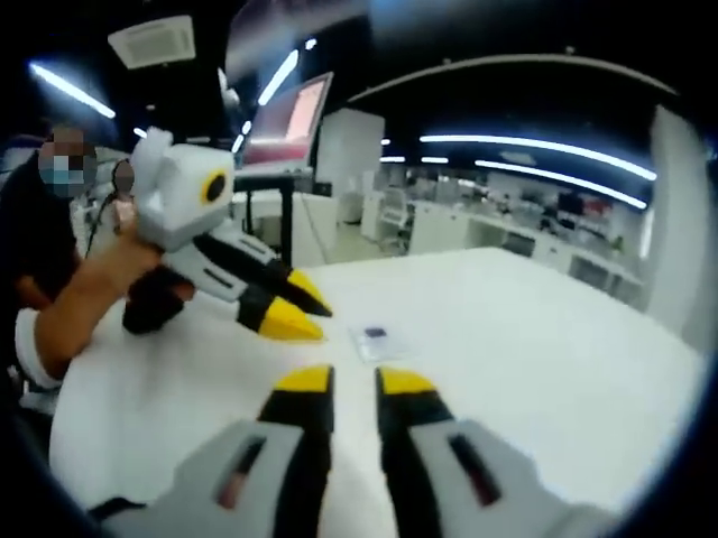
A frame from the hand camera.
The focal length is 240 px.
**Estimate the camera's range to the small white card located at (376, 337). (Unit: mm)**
The camera is 256 mm from the small white card located at (376, 337).

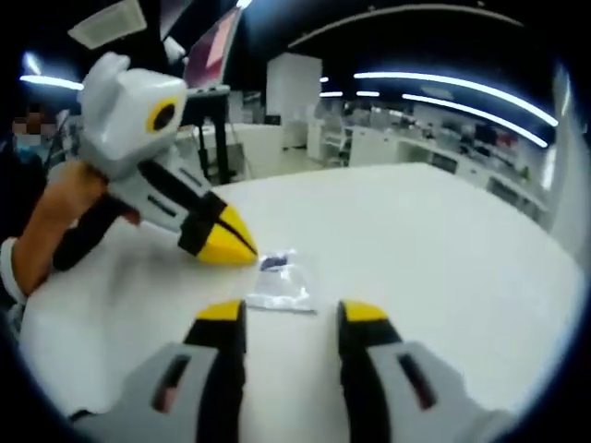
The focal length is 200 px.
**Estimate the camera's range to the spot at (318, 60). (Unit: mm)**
The camera is 3391 mm from the spot at (318, 60).

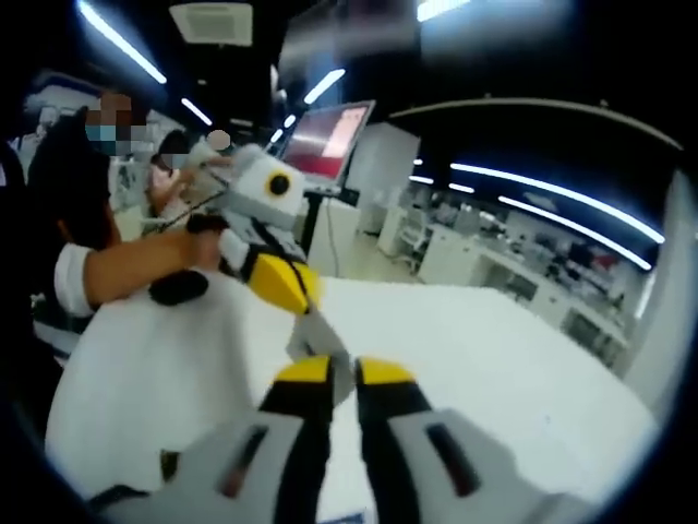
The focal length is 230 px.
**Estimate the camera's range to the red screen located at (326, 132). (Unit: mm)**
The camera is 557 mm from the red screen located at (326, 132).

